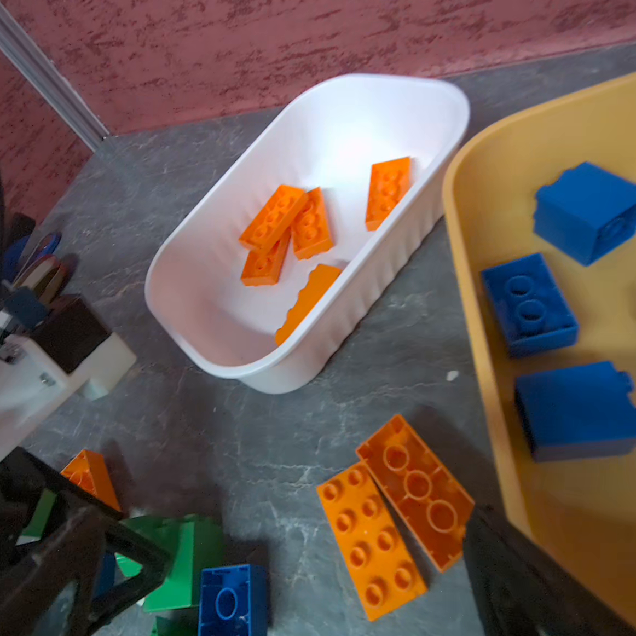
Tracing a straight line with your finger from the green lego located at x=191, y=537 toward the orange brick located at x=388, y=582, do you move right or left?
right
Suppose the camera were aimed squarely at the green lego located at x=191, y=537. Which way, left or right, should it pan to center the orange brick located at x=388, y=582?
right
